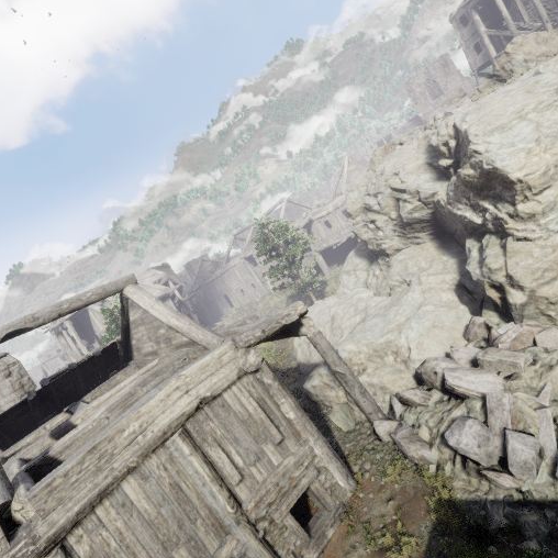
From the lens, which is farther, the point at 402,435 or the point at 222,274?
the point at 222,274

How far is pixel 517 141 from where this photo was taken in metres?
8.65

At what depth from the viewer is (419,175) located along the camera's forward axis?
13.2 metres

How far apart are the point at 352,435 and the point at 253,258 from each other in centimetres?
3453

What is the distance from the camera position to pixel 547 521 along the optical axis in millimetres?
5934

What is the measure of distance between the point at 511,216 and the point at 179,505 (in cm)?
1000

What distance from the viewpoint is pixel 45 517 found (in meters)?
5.60

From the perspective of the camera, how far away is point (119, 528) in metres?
6.07

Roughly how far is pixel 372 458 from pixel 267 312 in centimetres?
2583

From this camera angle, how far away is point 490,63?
33970mm

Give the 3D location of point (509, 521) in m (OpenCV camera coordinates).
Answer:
(3.99, 4.18, 6.34)

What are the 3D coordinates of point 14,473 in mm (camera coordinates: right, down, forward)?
(-5364, 3937, 7329)

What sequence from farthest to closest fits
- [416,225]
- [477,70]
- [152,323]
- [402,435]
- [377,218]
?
[477,70] → [377,218] → [416,225] → [152,323] → [402,435]

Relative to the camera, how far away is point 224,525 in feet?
23.1

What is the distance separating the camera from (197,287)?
160 ft

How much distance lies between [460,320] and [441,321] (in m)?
0.57

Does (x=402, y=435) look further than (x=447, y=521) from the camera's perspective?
Yes

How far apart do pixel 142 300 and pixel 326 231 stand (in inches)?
1013

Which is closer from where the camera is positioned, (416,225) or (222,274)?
(416,225)

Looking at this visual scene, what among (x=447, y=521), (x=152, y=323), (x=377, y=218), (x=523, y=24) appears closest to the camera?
(x=447, y=521)

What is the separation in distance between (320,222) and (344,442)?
25.7m

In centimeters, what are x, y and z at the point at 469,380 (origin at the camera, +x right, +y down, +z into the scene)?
(435, 230, 818)

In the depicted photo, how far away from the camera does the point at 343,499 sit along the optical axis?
874 centimetres
